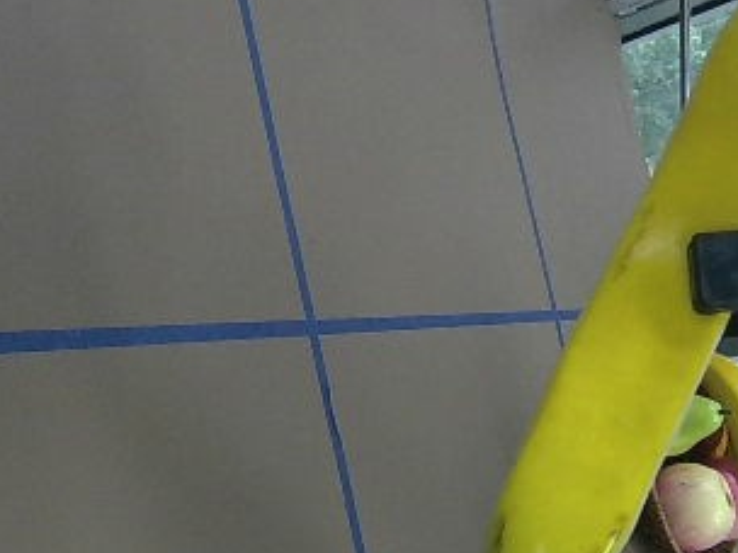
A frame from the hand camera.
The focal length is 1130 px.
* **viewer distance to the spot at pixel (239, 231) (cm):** 66.2
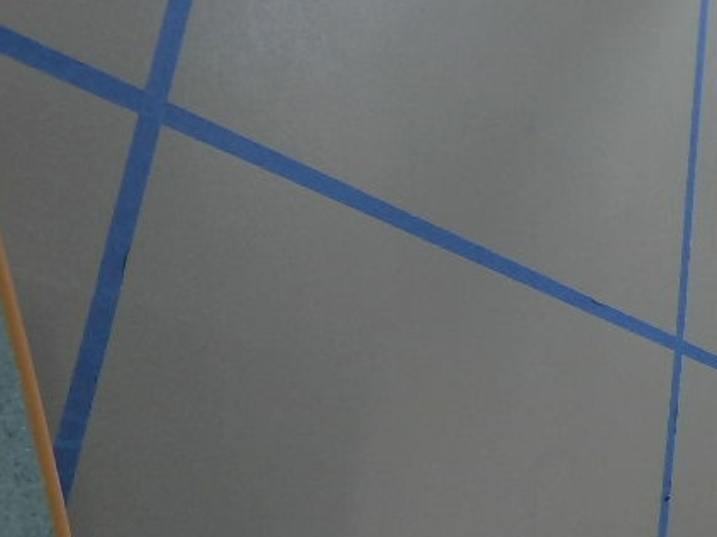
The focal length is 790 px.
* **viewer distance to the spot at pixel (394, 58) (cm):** 40.8
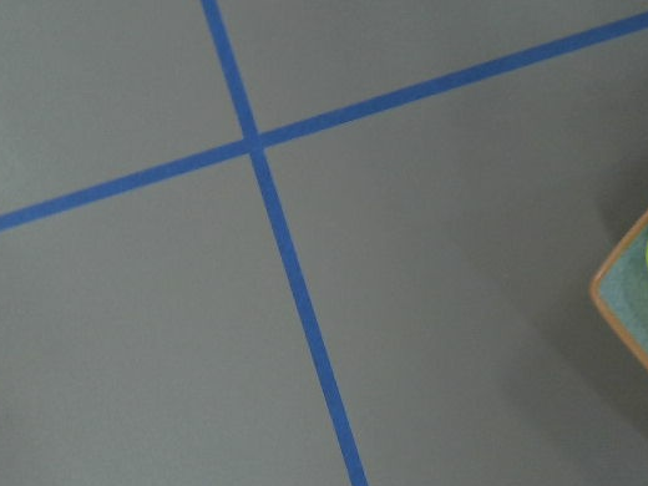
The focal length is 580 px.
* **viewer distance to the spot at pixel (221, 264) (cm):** 37.0
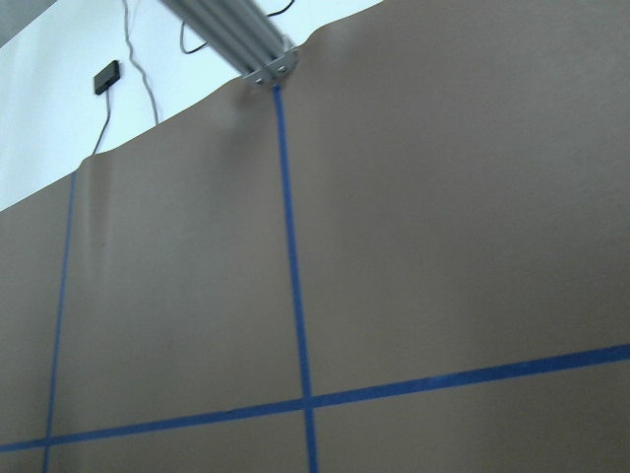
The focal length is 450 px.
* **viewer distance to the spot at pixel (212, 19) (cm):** 46.4
